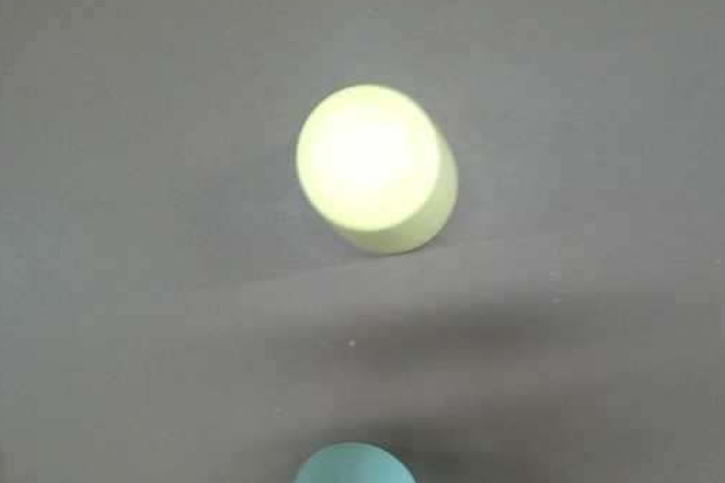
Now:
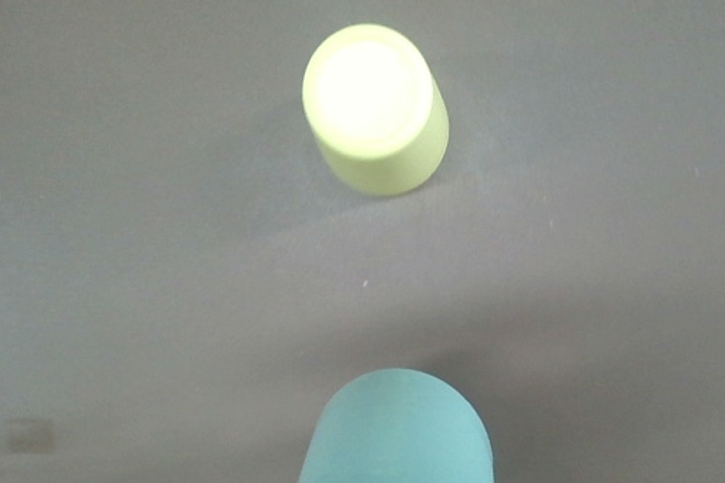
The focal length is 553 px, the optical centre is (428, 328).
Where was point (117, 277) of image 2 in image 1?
[89, 309]
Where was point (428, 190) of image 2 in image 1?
[428, 251]
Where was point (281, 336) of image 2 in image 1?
[257, 390]
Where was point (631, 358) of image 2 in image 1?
[628, 450]
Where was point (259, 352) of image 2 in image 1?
[233, 404]
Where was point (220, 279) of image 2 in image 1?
[197, 323]
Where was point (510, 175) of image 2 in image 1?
[518, 245]
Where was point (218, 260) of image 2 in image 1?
[198, 302]
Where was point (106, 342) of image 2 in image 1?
[70, 376]
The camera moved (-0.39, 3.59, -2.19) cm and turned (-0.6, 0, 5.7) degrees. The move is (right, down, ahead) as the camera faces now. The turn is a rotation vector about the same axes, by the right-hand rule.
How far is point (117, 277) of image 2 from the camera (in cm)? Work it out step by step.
Same point in image 1: (89, 309)
Lens distortion: small
With the camera's turn undone = (89, 309) rotated by (0.6, 0, -5.7) degrees = (88, 337)
Shift in y = 337 - 277 = 60 px
Pixels from centre = 337 - 328 = 9 px
Depth = (focal length * move down - pixels from centre * move ahead) / shift = (553 * 3.59 - 9 * (-2.19)) / 60 = (1985.27 - (-19.71)) / 60 = 2004.98 / 60 = 33.4 cm
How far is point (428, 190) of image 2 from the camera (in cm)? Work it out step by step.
Same point in image 1: (428, 251)
Lens distortion: small
With the camera's turn undone = (428, 251) rotated by (0.6, 0, -5.7) degrees = (420, 245)
Shift in y = 245 - 190 = 55 px
Pixels from centre = 245 - 328 = -83 px
Depth = (focal length * move down - pixels from centre * move ahead) / shift = (553 * 3.59 - (-83) * (-2.19)) / 55 = (1985.27 - 181.77) / 55 = 1803.5 / 55 = 32.8 cm
